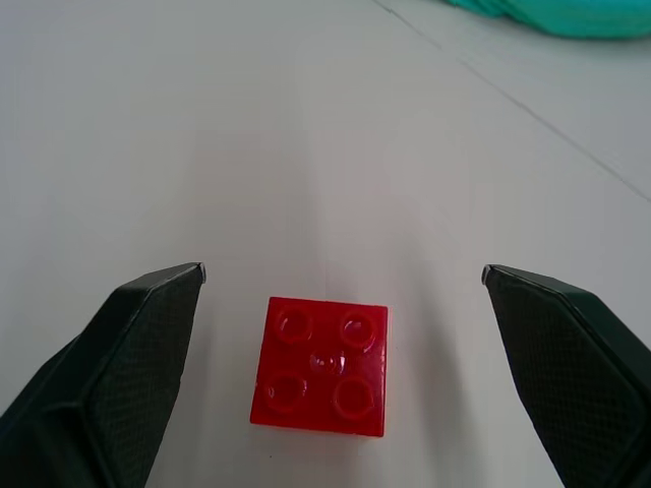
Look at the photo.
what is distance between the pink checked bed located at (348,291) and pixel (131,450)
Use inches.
This photo doesn't show any pink checked bed.

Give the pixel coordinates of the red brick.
(320,366)

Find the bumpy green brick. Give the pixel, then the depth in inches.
This image doesn't seem to have a bumpy green brick in it.

